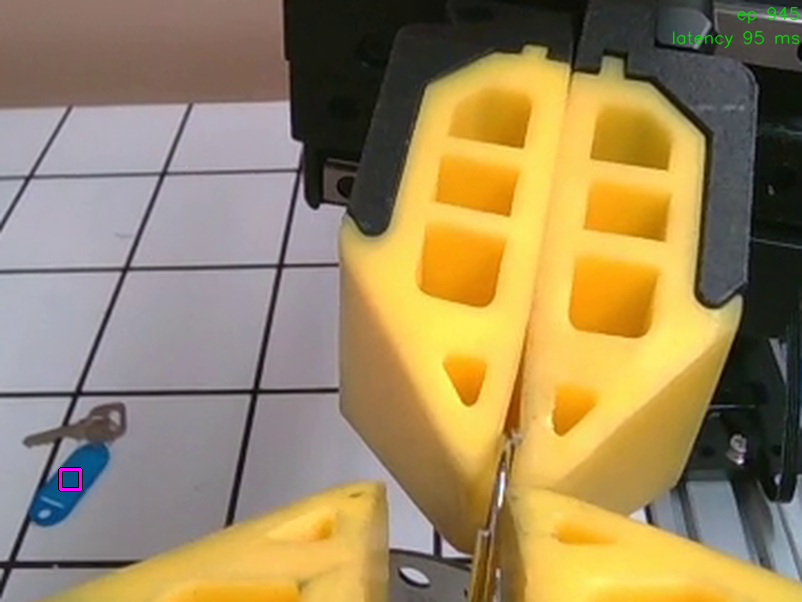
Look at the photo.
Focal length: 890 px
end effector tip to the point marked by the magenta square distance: 40.8 centimetres
